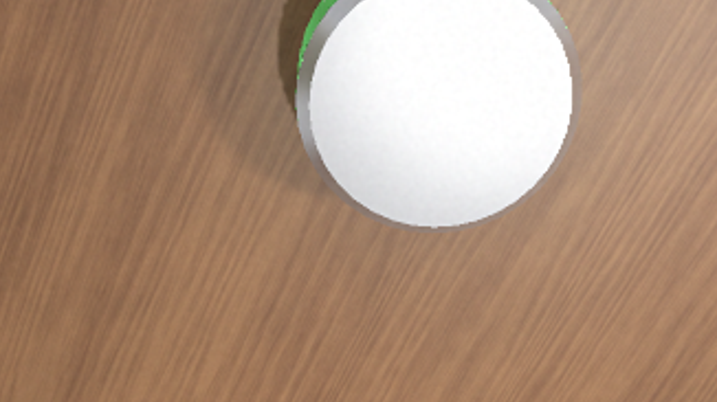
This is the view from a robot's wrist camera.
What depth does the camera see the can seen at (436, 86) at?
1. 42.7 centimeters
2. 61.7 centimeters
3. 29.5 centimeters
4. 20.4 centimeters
3.
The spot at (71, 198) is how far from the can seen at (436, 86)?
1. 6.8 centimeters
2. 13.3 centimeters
2.
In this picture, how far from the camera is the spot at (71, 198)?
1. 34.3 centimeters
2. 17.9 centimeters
1.
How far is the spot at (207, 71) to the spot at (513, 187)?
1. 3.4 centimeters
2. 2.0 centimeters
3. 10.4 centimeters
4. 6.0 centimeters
3.
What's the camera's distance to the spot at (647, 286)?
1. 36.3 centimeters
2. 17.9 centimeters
1.
